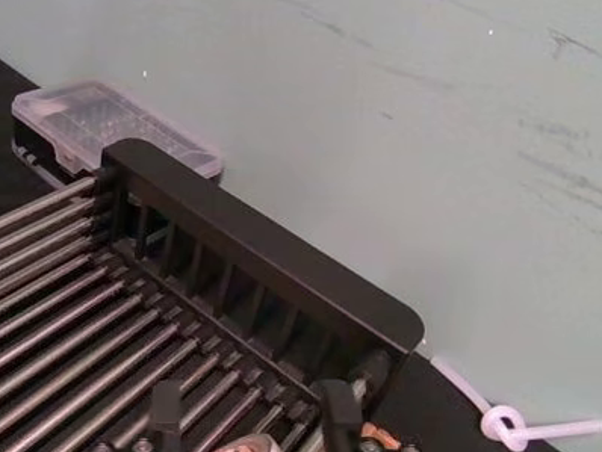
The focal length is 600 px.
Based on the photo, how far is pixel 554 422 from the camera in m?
0.38

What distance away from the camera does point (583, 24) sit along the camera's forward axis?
0.957 feet

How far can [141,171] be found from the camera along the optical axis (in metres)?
0.35

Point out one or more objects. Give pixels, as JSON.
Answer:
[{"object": "white zip tie", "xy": [516, 428]}]

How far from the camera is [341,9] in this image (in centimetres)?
35.9

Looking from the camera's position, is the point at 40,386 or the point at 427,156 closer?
the point at 40,386

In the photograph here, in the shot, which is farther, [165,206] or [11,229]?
[165,206]

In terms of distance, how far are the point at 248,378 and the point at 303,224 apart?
5.23 inches

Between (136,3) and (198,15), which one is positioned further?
(136,3)

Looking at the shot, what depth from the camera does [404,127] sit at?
0.36m

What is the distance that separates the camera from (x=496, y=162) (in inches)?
13.35

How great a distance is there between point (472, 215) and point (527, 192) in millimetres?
34

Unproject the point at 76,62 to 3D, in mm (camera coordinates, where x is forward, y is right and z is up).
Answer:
(529, -207, 151)

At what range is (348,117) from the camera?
38.2 centimetres

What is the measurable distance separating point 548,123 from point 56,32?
16.93 inches

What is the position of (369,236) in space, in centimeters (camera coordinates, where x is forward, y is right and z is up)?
(40.8, 4.5, -0.7)

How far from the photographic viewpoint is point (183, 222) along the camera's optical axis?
1.119 ft

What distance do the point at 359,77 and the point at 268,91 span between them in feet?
0.24
